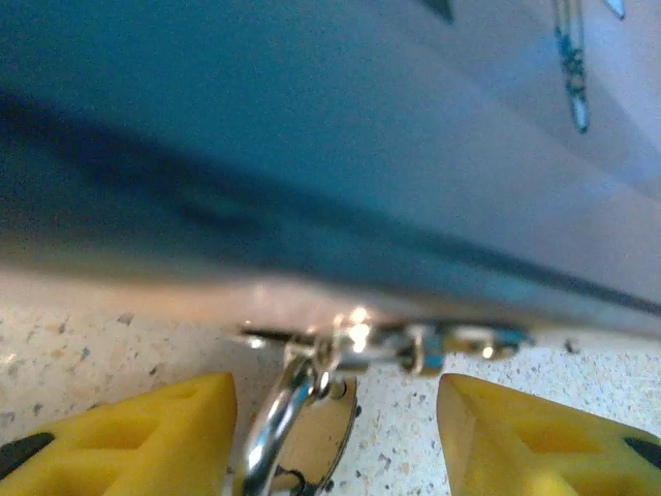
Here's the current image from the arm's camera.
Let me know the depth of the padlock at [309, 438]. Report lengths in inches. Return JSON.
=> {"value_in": 4.3}
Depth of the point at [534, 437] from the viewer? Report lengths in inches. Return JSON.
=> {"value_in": 2.8}
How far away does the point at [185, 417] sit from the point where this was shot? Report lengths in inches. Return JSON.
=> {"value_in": 2.7}
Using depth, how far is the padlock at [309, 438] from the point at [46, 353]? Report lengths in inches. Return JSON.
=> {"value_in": 2.6}
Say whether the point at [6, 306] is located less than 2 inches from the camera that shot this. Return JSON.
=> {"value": false}
